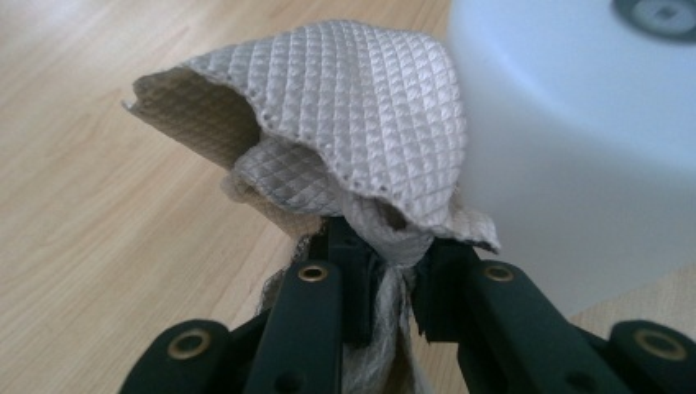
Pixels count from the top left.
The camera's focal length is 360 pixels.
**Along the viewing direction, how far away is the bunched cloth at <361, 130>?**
3.0 inches

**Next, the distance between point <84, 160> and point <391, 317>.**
8.4 inches

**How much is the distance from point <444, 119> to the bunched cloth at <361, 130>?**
0.7 inches

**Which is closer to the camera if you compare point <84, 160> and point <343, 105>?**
Point <343, 105>

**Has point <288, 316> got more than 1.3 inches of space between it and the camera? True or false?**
True

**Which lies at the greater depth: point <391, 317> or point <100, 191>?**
Point <100, 191>

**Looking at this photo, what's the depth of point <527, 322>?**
2.3 inches

